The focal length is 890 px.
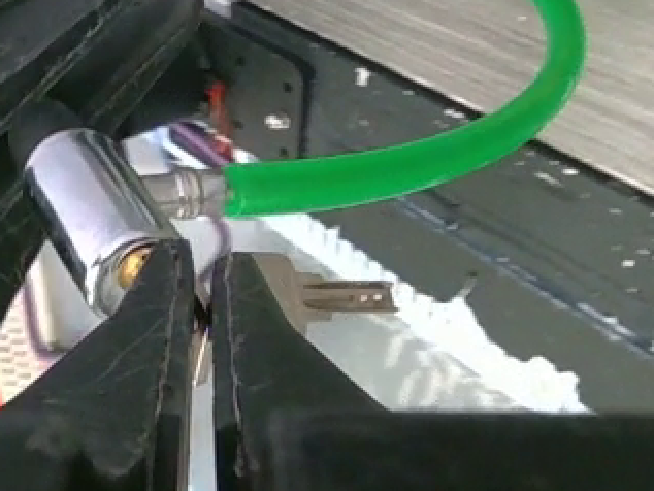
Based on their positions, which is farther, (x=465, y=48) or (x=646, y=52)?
(x=465, y=48)

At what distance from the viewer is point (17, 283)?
0.215 metres

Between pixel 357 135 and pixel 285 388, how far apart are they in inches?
14.44

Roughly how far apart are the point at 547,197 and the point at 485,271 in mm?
52

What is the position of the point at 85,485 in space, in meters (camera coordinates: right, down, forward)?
(-0.011, 0.011, 0.041)

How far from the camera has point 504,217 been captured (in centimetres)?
39.8

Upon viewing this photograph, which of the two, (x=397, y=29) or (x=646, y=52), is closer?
(x=646, y=52)

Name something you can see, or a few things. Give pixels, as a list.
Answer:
- green cable (514, 126)
- key (337, 296)

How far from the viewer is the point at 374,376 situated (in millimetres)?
514

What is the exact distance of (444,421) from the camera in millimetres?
37

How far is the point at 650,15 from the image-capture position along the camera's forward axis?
1.027ft

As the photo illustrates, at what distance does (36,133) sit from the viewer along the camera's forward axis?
18.2cm

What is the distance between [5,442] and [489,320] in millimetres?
403

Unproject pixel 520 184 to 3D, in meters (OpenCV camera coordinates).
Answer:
(0.080, -0.026, 0.384)

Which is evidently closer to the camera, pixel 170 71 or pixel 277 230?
pixel 170 71

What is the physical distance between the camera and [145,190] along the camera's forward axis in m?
0.169

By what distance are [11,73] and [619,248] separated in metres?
0.255

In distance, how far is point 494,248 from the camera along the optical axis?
41.1 cm
